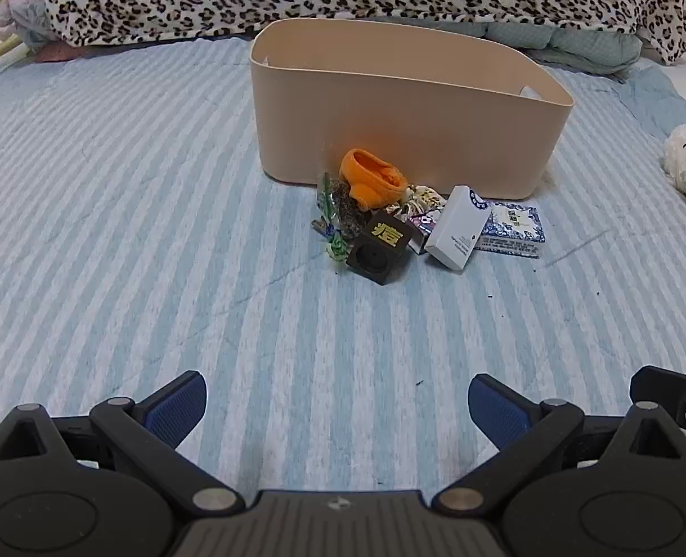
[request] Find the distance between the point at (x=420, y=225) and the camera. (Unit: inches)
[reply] The camera is 12.3 in from the point at (x=420, y=225).
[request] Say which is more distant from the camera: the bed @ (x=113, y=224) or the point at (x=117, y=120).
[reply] I think the point at (x=117, y=120).
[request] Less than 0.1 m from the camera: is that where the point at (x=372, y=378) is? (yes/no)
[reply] no
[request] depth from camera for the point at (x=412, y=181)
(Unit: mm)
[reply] Close to 360 mm.
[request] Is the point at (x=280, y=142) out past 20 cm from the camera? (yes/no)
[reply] yes
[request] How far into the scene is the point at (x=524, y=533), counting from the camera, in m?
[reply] I'd estimate 0.049 m.
